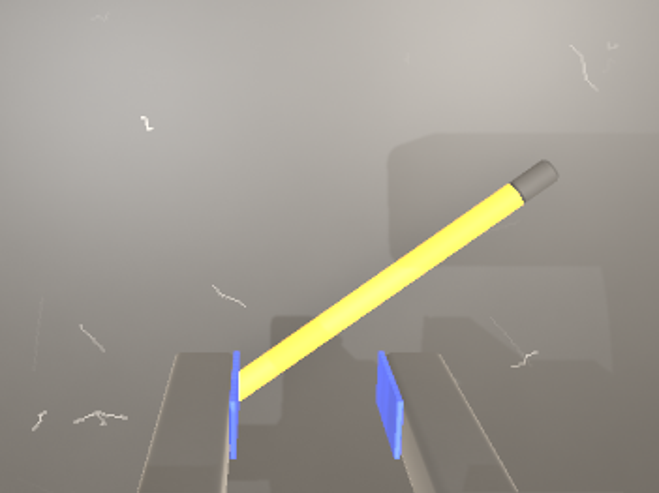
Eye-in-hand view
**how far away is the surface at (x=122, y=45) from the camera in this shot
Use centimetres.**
Around 22.2 cm.

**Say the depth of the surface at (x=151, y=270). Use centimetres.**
Around 23.4 cm.

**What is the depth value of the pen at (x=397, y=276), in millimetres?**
Around 234 mm.

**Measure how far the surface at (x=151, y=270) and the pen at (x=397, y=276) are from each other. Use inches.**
Around 3.0 in.

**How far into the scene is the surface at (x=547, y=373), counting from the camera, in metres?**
Around 0.253 m.

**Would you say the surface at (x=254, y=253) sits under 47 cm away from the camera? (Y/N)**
Y.

